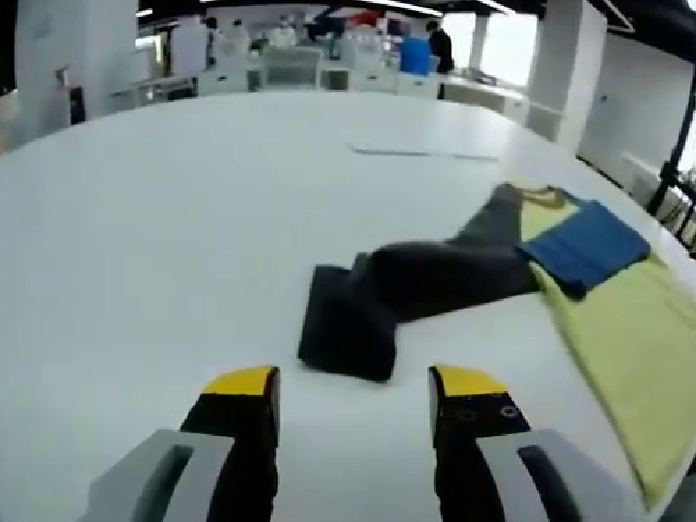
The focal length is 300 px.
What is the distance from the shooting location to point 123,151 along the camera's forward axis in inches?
17.05

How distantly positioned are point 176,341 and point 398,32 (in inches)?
212.41

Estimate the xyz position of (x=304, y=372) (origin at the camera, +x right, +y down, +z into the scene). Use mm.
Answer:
(-25, 65, 162)

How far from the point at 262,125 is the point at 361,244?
0.41 metres

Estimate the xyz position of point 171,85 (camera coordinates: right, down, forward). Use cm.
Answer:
(-150.4, -146.1, 185.0)

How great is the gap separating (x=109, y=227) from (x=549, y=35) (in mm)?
4721

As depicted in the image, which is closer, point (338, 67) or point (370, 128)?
point (370, 128)

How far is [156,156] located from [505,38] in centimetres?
589.4

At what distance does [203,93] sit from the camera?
5.946 feet

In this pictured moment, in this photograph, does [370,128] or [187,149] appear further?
[370,128]

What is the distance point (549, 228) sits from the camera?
299mm

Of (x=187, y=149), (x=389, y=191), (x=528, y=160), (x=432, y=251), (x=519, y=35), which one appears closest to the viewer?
(x=432, y=251)

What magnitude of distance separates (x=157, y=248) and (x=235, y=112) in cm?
53.4

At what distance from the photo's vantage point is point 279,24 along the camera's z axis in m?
4.38

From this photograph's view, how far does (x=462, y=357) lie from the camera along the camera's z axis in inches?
6.87

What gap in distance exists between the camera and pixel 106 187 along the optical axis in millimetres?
321

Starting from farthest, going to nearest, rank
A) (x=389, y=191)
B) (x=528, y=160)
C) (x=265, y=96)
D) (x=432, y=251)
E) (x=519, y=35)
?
(x=519, y=35) → (x=265, y=96) → (x=528, y=160) → (x=389, y=191) → (x=432, y=251)

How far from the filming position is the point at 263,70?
1799 millimetres

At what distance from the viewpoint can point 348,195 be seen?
1.062 feet

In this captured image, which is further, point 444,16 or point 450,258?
point 444,16

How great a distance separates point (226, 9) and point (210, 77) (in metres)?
4.34

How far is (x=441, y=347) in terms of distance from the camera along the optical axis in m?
0.18

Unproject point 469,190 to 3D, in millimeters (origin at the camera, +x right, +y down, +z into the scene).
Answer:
(164, -94, 366)
